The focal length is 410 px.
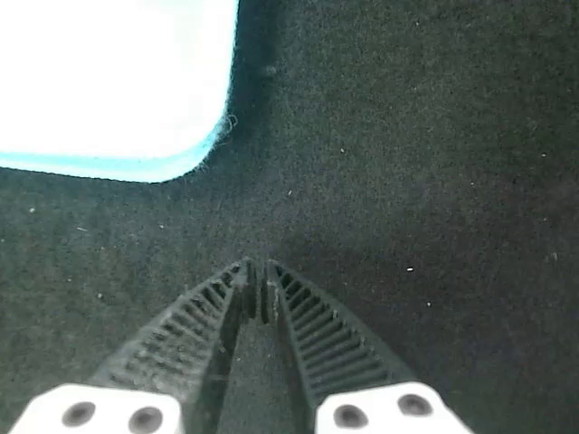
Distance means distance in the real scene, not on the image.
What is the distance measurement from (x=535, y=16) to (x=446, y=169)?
64mm

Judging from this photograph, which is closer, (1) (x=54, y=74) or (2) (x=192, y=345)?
(2) (x=192, y=345)

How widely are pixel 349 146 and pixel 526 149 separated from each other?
0.196 feet

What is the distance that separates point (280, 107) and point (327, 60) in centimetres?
2.4

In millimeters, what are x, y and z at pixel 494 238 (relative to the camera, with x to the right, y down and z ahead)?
(67, 7, 137)

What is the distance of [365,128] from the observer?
0.141 m

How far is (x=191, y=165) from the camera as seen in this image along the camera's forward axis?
0.462 ft

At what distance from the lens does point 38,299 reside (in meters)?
0.138

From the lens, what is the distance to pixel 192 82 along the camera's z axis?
0.466ft

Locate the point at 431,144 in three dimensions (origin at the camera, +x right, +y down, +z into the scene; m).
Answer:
(0.046, -0.025, 0.140)

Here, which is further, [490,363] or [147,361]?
[490,363]

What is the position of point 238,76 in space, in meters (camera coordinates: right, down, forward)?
(-0.020, -0.050, 0.143)

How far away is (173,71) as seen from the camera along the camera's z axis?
0.469ft

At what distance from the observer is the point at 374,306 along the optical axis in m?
0.137

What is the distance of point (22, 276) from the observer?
0.139 meters

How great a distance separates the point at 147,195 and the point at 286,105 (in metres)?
0.057

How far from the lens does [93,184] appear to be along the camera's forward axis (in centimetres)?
14.1

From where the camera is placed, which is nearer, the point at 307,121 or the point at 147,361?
the point at 147,361

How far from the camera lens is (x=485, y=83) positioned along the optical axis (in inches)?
5.57

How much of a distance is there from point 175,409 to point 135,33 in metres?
0.127

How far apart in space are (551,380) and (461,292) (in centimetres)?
4.1
